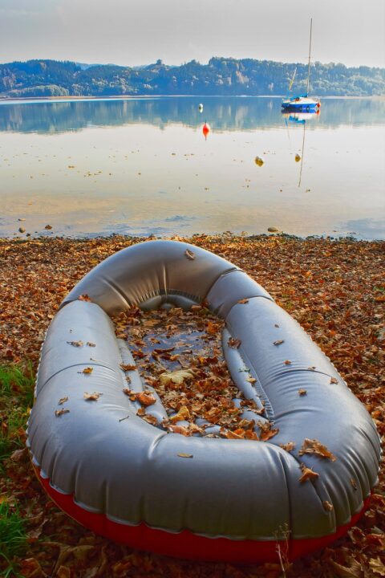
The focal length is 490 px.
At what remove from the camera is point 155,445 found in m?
2.87

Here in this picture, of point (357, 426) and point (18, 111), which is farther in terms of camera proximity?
point (18, 111)

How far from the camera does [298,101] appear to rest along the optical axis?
1799 inches

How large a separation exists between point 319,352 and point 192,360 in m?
1.27

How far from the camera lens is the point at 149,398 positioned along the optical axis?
396 centimetres

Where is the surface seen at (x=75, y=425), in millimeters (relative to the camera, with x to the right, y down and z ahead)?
(-743, 871, 3096)

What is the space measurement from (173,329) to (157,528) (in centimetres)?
289

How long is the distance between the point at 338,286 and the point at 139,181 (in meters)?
15.0

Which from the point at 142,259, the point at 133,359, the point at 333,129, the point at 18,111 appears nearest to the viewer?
the point at 133,359

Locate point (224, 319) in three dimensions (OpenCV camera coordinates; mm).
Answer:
(362, 344, 5422)

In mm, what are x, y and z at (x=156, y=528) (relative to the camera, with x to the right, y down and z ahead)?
(-199, 1334, 2709)

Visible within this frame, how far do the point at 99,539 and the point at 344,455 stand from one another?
5.22ft

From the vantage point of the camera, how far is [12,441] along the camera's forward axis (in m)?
3.97

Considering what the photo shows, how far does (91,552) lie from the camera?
294 centimetres

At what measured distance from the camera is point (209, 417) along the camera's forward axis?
3822mm

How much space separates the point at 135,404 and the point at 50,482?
0.99m

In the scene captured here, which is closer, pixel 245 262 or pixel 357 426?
pixel 357 426

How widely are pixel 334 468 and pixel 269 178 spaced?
2045 centimetres

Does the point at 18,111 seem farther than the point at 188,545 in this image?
Yes

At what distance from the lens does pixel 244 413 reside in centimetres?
377

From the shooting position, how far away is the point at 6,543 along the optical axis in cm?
298

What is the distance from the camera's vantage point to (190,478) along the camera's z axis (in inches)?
106

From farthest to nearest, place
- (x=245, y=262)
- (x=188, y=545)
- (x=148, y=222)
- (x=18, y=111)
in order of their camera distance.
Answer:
(x=18, y=111) → (x=148, y=222) → (x=245, y=262) → (x=188, y=545)
